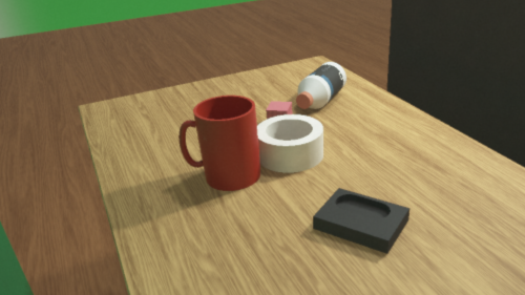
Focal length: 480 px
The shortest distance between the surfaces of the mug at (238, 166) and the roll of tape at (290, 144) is 0.8 cm.
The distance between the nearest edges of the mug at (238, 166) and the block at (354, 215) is 13.0 cm.
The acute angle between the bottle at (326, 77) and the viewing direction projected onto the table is 33°.
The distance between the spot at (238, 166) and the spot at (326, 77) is 32.3 cm.
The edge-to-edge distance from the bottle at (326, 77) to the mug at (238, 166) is 18.5 cm.
